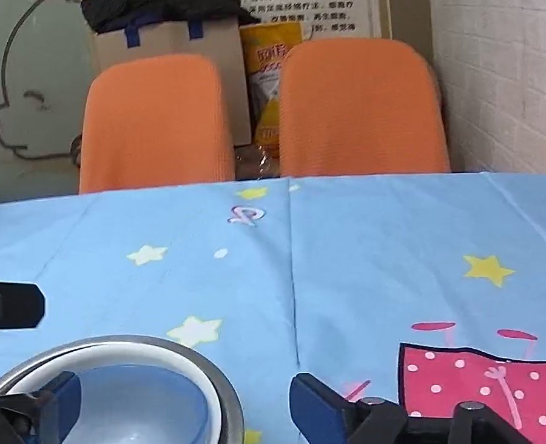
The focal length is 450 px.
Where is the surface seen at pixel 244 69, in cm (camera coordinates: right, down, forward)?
(-6.7, -41.8, 119.7)

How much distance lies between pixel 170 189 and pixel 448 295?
370 mm

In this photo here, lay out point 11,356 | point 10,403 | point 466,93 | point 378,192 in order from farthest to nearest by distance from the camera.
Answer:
1. point 466,93
2. point 378,192
3. point 11,356
4. point 10,403

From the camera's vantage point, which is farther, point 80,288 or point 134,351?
point 80,288

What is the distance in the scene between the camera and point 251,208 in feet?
1.60

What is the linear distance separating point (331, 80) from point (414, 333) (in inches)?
29.93

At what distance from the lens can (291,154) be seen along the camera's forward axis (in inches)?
37.93

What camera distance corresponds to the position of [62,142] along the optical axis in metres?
1.53

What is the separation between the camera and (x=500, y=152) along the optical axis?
3.018 ft

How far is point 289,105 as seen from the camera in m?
0.95

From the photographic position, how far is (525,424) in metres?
0.21

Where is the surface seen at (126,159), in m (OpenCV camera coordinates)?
(-0.326, -0.146, 0.983)

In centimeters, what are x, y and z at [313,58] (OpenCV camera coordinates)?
(9.8, -35.7, 95.1)

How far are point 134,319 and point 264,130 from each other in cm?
102.7

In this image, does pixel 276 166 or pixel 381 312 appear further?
pixel 276 166

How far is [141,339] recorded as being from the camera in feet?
0.67

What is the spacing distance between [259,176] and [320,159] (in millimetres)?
283

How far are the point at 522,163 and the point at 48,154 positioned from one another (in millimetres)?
1543

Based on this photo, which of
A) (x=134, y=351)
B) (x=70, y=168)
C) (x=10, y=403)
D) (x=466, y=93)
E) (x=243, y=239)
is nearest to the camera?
(x=10, y=403)

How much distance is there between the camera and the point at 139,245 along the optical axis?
434mm

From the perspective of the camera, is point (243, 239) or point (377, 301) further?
point (243, 239)

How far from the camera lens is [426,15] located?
1.27 m

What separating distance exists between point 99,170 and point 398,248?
79.0 cm
